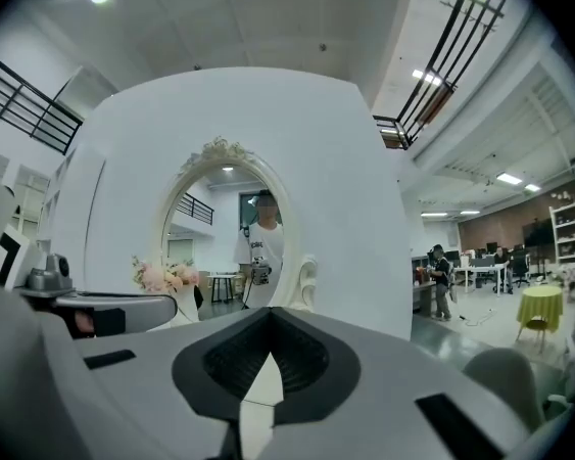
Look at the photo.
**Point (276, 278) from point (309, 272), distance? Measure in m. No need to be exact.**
My estimate is 0.10 meters.

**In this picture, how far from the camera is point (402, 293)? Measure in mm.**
About 421 millimeters.

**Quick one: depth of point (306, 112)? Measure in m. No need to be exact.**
It's 0.54 meters away.

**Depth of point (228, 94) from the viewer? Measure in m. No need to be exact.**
Roughly 0.58 meters.

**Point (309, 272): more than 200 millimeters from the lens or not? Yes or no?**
Yes.

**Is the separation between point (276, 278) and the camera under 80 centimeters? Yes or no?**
Yes.

